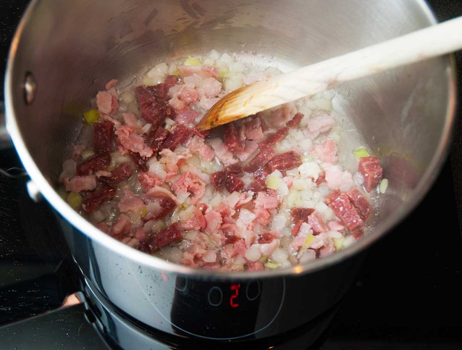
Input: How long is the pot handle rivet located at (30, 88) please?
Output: 0.6 in.
